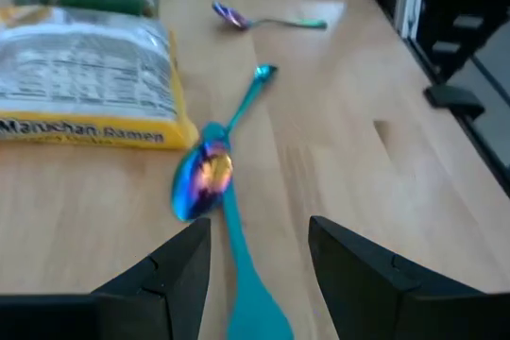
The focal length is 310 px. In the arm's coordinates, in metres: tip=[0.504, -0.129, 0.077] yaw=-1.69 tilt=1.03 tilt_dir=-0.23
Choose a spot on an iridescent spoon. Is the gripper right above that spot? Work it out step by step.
Iridescent spoon: pixel (203, 179)
Spot straight below the gripper: (224, 290)
Error right in the picture ≈ -0.016 m
Error up in the picture ≈ 0.057 m
Picture right, in the arm's axes = (cos(yaw), sin(yaw)) = (cos(-1.69), sin(-1.69)) = (-0.119, -0.993)
Picture up, in the arm's axes = (-sin(yaw), cos(yaw)) = (0.993, -0.119)
Move = error right * picture right + error up * picture up = -0.016 * (-0.119, -0.993) + 0.057 * (0.993, -0.119) = (0.059, 0.009) m
New position = tip + move = (0.504, -0.129) + (0.059, 0.009) = (0.563, -0.120) m
Length of the move = sqrt(0.059^2 + 0.009^2) = 0.060 m
Lined up (within 0.02 m)? 0.060 >= 0.02, so no
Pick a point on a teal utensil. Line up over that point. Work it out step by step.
Teal utensil: pixel (241, 255)
Spot straight below the gripper: (224, 290)
Error right in the picture ≈ 0.010 m
Error up in the picture ≈ 0.019 m
Picture right, in the arm's axes = (cos(yaw), sin(yaw)) = (cos(-1.69), sin(-1.69)) = (-0.119, -0.993)
Picture up, in the arm's axes = (-sin(yaw), cos(yaw)) = (0.993, -0.119)
Move = error right * picture right + error up * picture up = 0.010 * (-0.119, -0.993) + 0.019 * (0.993, -0.119) = (0.018, -0.012) m
New position = tip + move = (0.504, -0.129) + (0.018, -0.012) = (0.522, -0.141) m
Length of the move = sqrt(0.018^2 + (-0.012)^2) = 0.022 m
Lined up before moving (within 0.02 m)? 0.022 >= 0.02, so no
